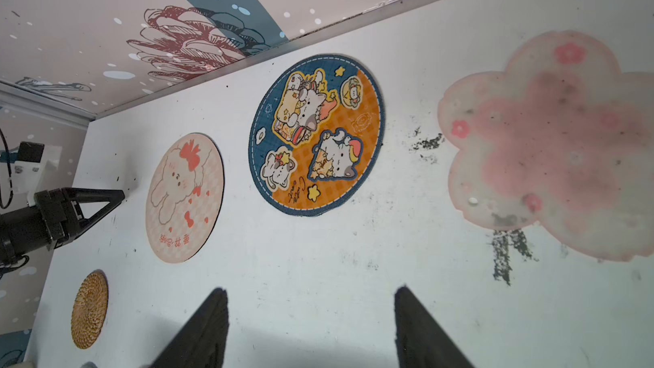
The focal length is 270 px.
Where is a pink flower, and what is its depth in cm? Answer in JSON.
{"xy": [574, 143], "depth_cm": 19.5}
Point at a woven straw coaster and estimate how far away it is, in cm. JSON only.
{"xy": [89, 309], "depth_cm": 46.0}
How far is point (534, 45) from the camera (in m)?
0.224
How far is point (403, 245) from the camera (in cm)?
23.6
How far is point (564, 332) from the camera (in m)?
0.175
